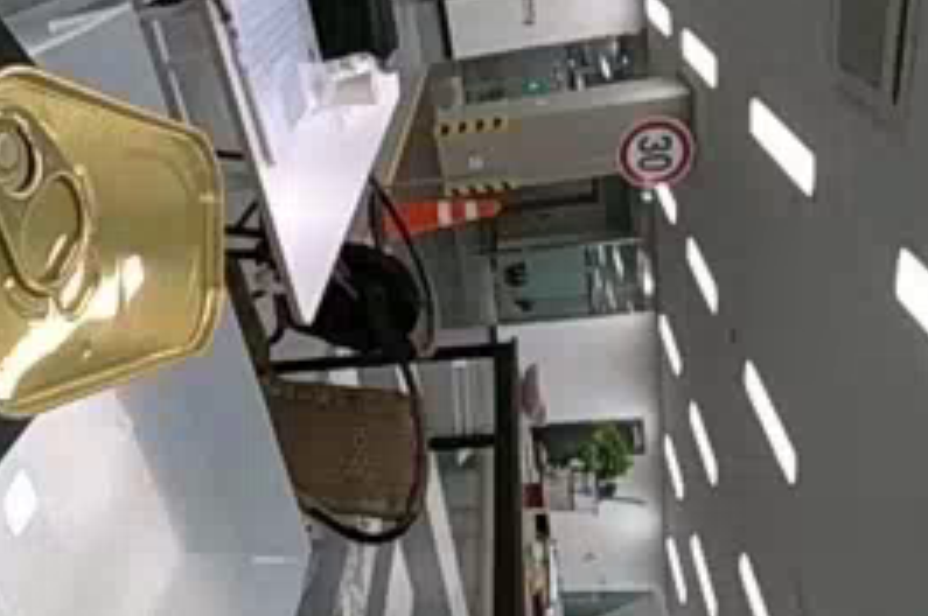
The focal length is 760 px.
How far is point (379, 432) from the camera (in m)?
1.61
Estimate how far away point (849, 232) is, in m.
4.07
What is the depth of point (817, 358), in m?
4.68
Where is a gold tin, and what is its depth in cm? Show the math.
Pixel: (75, 183)
Opposite edges: (75, 84), (81, 395)
Size in the image = sqrt((81 - 75)**2 + (395 - 84)**2) = 311 px
Physical size ~ 6.0 cm
Distance = focal length * physical size / size in the image = 760 * 6.0 / 311 = 14.7 cm
